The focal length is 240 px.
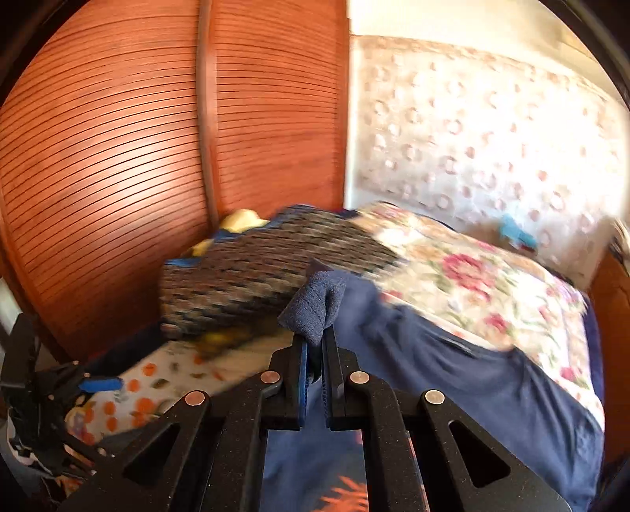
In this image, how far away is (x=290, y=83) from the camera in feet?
2.40

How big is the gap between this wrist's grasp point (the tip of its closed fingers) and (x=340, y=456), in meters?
0.15

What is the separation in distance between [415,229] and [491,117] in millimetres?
1099

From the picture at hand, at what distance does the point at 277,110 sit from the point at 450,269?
35.88 inches

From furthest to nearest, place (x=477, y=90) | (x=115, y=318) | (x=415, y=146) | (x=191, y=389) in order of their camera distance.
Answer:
(x=415, y=146) → (x=477, y=90) → (x=115, y=318) → (x=191, y=389)

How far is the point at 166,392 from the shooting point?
229mm

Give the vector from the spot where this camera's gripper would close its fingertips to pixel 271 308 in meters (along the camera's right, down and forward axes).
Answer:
(-0.049, 0.009, 0.145)

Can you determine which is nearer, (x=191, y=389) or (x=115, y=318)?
(x=191, y=389)

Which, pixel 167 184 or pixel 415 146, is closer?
pixel 167 184

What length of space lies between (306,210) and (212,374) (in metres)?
0.31

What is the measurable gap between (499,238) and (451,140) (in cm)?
79.5

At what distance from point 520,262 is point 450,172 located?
3.016 feet

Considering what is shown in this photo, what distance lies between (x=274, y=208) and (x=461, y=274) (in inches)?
31.54

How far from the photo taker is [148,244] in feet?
2.02

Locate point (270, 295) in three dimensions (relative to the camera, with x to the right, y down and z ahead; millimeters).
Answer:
(-49, 30, 272)

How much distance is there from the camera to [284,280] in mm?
279

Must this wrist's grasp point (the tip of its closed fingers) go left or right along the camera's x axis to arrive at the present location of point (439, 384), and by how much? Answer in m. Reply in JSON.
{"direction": "right", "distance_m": 0.148}

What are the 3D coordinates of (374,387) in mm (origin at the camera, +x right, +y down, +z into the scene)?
(19, 37, 68)

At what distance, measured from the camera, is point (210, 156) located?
2.106ft

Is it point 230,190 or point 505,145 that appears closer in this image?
point 230,190

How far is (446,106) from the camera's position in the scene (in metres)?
1.27

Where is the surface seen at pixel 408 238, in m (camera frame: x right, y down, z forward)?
(0.452, -0.147, 1.103)

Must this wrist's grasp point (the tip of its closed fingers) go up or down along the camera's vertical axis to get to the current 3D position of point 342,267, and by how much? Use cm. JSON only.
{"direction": "up", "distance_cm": 3.8}

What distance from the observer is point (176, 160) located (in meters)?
0.59

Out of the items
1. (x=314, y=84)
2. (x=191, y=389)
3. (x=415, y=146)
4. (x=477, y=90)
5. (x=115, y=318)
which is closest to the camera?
(x=191, y=389)

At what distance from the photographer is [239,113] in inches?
25.55

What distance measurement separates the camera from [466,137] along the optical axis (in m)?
1.30
